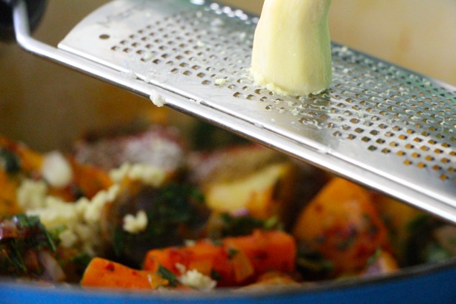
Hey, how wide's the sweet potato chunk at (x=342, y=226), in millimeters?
36
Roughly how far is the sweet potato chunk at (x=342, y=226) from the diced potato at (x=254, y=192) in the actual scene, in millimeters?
42
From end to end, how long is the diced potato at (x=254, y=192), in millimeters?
38
